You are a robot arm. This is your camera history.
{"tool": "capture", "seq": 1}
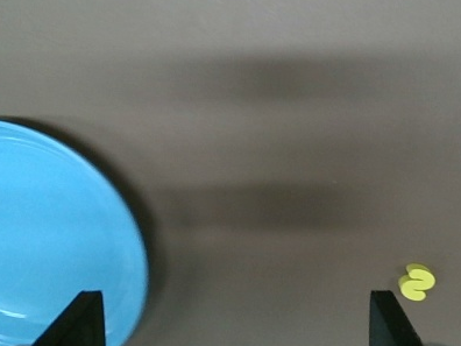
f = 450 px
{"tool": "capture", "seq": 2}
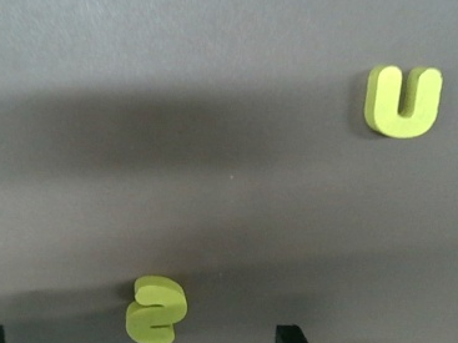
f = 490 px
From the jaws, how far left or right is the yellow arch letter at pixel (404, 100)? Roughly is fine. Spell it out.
Right by nine centimetres
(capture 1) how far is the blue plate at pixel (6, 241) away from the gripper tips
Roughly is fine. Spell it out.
Twenty-three centimetres
